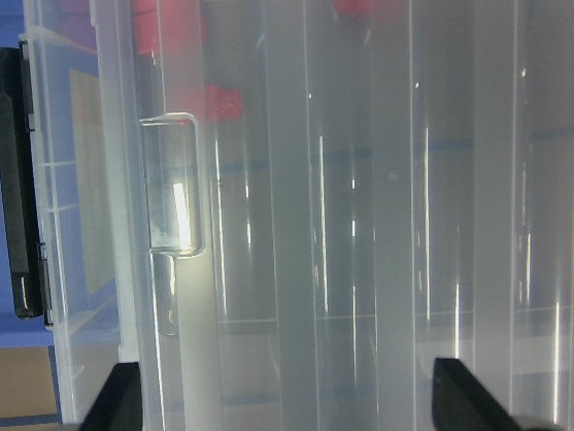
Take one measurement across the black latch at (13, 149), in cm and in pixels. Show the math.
True size ≈ 17.6 cm
Edge pixels: (3, 48), (30, 317)
Size in the image = sqrt((30 - 3)^2 + (317 - 48)^2) = 270 px
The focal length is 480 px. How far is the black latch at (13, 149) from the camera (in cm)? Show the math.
Distance = focal length * true size / size in the image = 480 * 17.6 / 270 = 31.3 cm
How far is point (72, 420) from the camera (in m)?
0.301
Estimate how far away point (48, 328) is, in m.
0.306
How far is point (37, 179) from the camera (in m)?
0.295
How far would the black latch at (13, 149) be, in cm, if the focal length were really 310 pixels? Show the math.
Distance = focal length * true size / size in the image = 310 * 17.6 / 270 = 20.2 cm
